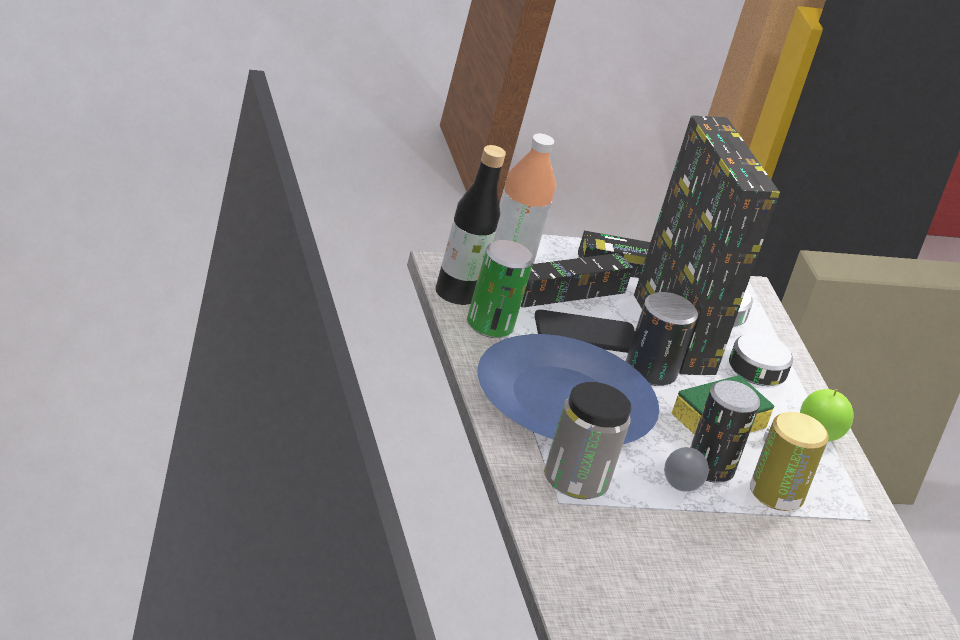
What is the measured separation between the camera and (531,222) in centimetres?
341.3

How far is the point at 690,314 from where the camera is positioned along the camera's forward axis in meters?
3.297

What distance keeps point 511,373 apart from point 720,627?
19.97 inches

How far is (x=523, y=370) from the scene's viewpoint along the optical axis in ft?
10.775

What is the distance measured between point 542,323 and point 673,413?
0.766ft

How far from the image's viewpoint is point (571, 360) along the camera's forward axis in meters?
3.324

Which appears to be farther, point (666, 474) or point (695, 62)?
point (695, 62)

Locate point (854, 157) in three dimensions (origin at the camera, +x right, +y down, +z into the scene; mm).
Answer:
(777, -337, 5103)

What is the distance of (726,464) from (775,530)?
10.6 centimetres

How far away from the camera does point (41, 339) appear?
4699 millimetres

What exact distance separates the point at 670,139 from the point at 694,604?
3.128 m

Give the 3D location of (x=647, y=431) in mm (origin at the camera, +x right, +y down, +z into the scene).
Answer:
(218, 145, 3205)

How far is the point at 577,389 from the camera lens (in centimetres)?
304.9

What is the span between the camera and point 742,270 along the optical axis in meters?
3.295

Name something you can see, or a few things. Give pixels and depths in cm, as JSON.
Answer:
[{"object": "bottle", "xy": [471, 231], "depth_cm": 333.0}, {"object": "ball", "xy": [686, 469], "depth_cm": 311.1}]

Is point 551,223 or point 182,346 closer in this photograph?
point 182,346

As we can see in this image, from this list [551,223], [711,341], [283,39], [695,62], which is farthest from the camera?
[695,62]

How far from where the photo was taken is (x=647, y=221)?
5.623 m
